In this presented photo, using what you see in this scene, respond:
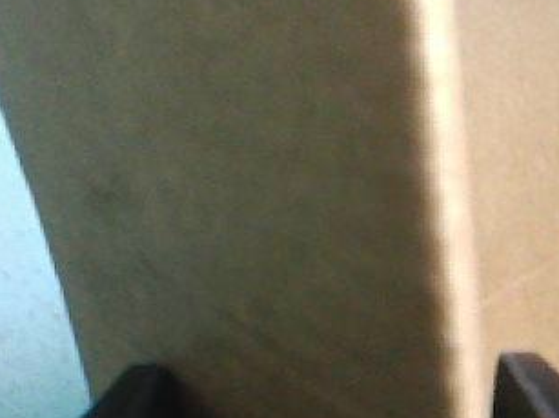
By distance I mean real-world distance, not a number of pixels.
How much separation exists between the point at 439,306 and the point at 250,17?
0.099ft

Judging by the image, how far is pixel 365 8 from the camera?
0.070m

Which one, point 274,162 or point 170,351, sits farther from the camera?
point 170,351

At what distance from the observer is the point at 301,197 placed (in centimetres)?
8.3

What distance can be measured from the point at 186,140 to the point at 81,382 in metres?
0.317

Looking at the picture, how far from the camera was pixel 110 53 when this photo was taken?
4.01 inches

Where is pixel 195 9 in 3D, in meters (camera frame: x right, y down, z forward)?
(-0.008, -0.019, 0.085)

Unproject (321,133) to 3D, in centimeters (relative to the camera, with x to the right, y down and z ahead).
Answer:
(0.4, -0.7, 7.8)

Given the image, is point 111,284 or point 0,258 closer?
point 111,284

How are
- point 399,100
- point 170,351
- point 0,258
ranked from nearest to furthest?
1. point 399,100
2. point 170,351
3. point 0,258

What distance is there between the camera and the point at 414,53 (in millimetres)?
69

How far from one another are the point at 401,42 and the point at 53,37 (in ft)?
0.192

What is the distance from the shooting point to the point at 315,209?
8.2 centimetres

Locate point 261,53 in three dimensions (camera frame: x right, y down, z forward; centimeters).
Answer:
(-0.2, -1.4, 8.0)

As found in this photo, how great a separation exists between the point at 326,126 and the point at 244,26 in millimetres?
12

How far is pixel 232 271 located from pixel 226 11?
30mm

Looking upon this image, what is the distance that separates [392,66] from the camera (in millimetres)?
70

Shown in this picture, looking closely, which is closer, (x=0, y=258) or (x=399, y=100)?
(x=399, y=100)

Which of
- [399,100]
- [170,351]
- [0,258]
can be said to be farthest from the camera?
[0,258]

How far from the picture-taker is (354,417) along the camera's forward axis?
0.090 m

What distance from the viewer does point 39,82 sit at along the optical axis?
12.2 cm

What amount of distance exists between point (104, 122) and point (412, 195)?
5.0 cm

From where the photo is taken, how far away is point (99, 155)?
115 mm
